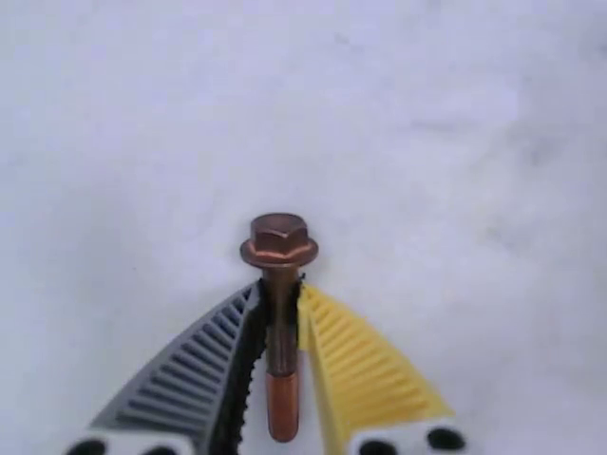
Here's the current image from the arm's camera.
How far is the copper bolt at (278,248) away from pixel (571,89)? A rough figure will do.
84 mm
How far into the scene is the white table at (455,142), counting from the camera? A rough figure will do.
115 mm
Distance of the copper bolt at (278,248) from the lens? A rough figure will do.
114 mm
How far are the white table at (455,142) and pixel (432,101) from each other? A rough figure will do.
13 mm
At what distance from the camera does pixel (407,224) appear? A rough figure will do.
123 mm
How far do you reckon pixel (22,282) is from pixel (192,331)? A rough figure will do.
74 mm
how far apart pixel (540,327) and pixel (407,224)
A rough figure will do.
50 mm
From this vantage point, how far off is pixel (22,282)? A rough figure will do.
139 mm
